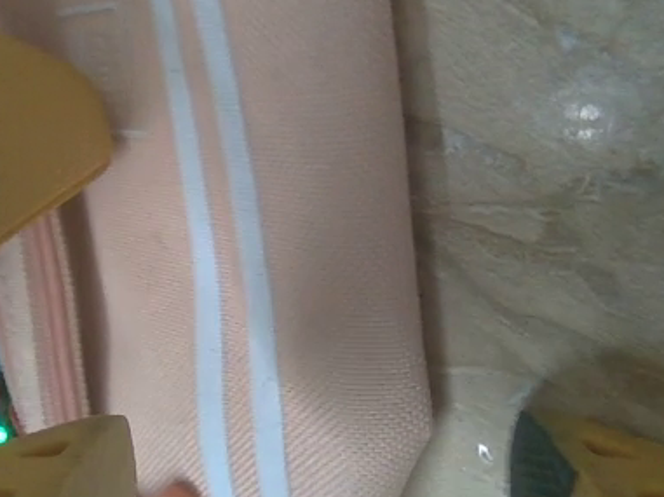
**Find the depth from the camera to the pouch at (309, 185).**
Roughly 9.1 cm.

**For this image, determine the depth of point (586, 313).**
Approximately 8.0 cm.

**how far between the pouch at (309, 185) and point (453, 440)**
About 4.4 cm.

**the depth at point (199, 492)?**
Approximately 12.6 cm.

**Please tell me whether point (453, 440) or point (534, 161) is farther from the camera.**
Point (453, 440) is further away.

